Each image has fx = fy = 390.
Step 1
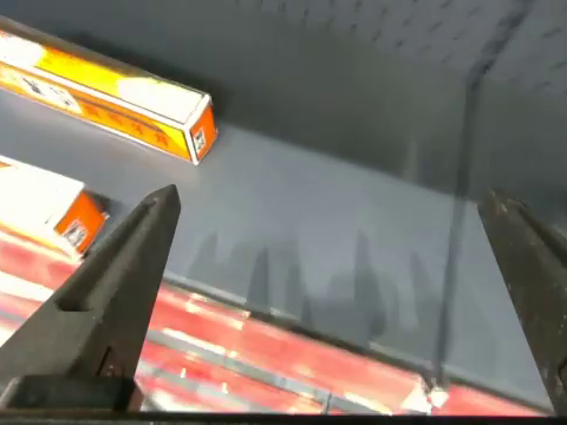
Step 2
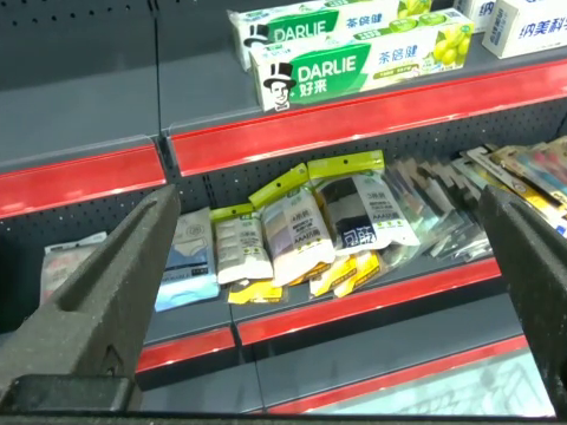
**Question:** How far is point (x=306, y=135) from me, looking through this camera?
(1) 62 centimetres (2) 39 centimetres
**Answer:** (2) 39 centimetres

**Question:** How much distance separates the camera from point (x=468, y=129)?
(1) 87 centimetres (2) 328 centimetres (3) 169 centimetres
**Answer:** (1) 87 centimetres

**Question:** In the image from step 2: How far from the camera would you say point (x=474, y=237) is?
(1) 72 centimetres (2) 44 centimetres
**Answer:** (1) 72 centimetres

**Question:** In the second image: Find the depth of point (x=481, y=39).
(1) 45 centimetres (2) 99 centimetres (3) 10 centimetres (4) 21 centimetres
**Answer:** (1) 45 centimetres

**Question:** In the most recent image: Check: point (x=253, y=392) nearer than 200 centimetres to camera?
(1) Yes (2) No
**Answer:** (1) Yes

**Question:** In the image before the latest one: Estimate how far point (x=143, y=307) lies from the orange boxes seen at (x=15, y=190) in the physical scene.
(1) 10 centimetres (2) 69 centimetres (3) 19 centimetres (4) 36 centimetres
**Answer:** (3) 19 centimetres

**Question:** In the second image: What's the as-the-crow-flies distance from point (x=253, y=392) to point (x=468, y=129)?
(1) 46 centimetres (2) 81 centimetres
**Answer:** (2) 81 centimetres

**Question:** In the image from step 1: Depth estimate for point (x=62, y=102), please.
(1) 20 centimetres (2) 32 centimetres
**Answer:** (2) 32 centimetres

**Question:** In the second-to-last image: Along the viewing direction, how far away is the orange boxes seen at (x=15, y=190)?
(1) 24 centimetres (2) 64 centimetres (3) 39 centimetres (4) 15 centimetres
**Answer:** (1) 24 centimetres

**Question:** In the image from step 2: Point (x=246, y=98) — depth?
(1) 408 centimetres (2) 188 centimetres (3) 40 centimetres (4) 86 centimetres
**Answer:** (3) 40 centimetres

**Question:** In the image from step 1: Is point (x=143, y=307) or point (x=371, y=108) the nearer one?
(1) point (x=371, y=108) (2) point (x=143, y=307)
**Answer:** (2) point (x=143, y=307)

